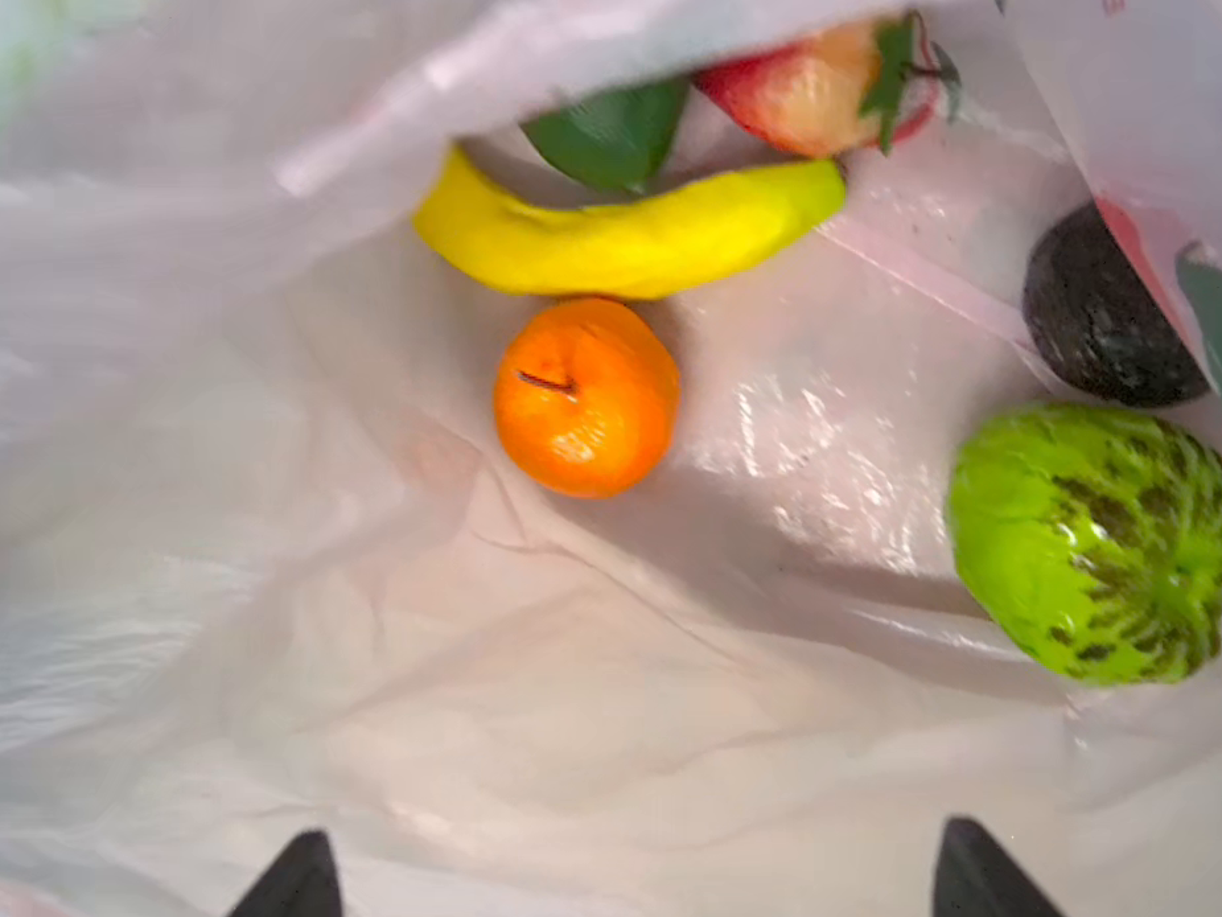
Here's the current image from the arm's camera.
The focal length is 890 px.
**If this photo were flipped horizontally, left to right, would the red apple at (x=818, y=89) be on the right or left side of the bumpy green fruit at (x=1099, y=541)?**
Right.

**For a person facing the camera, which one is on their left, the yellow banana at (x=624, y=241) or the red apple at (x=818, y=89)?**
The red apple.

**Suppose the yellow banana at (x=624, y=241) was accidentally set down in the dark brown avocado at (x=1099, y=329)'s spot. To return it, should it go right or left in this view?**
Left.

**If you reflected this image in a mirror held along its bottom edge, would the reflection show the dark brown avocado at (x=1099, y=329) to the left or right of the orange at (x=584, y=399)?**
Right.

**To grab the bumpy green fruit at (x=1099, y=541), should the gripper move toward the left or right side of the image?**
Right.

